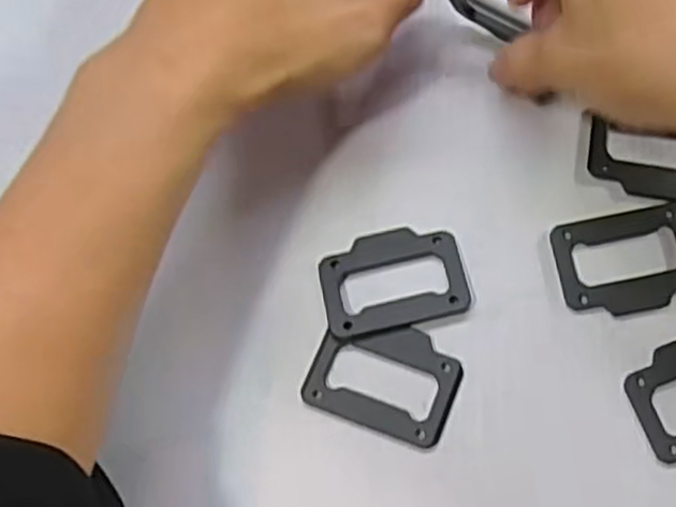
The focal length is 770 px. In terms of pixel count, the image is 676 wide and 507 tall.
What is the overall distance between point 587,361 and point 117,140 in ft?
0.549

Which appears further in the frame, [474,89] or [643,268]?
[474,89]

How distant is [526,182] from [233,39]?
0.388 ft

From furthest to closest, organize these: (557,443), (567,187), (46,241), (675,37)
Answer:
1. (567,187)
2. (557,443)
3. (46,241)
4. (675,37)

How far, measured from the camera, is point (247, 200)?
0.992ft

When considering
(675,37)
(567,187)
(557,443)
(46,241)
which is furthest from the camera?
(567,187)

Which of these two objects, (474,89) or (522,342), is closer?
(522,342)

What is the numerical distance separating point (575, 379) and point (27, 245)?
176 mm

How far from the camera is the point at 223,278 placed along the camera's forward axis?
0.959 ft

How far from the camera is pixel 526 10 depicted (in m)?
0.270

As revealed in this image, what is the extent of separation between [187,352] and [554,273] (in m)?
0.136

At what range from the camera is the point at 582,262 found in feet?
0.891

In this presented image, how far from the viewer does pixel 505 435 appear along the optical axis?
25.6 cm

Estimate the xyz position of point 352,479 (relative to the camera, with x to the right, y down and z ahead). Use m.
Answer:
(0.006, 0.077, 0.260)

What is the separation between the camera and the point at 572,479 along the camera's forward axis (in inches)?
9.69

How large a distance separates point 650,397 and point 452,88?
0.465ft

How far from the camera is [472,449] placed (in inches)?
10.07

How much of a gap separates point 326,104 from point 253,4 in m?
0.077

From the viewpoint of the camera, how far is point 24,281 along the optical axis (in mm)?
209

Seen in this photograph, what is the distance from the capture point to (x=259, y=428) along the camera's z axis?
27.0 centimetres

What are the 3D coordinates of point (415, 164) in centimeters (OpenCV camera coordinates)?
(3.1, -3.4, 29.6)

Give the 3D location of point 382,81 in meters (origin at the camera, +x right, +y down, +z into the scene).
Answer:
(0.019, -0.070, 0.313)
